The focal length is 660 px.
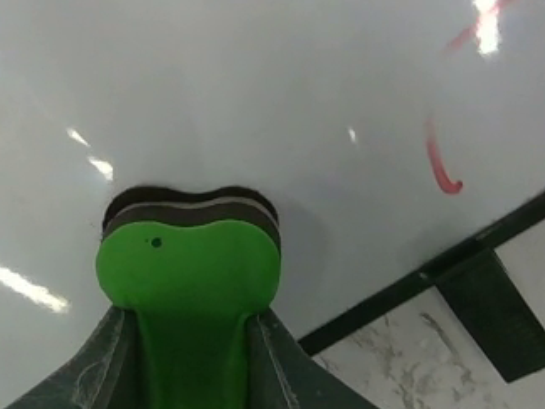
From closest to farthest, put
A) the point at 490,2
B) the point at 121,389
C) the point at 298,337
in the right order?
1. the point at 121,389
2. the point at 490,2
3. the point at 298,337

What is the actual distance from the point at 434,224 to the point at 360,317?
0.03 m

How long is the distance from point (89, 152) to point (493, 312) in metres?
0.10

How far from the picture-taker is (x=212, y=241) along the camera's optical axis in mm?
130

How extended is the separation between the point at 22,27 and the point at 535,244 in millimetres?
129

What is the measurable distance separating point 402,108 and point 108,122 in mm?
61

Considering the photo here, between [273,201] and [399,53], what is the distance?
39 millimetres

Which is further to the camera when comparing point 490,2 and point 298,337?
point 298,337

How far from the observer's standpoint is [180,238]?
5.08 inches

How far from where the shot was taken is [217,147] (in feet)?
0.46

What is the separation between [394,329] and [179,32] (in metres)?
0.09

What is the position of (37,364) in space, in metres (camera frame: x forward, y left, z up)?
(0.161, 0.060, -0.041)

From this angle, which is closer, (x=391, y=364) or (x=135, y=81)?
(x=135, y=81)

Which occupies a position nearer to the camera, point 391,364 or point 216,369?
point 216,369

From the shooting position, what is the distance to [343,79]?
0.13 meters

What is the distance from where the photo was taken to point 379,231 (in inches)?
5.67

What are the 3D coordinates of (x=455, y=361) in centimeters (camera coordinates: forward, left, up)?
(16.8, -4.5, -3.9)

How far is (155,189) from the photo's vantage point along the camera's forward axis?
5.66 inches

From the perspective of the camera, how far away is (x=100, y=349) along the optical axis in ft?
0.36

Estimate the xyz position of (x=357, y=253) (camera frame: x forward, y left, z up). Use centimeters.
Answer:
(14.6, -1.8, -1.1)

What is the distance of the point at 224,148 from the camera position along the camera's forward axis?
140 millimetres

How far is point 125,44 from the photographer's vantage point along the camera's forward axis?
0.439 ft

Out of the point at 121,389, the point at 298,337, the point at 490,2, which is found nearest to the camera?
the point at 121,389
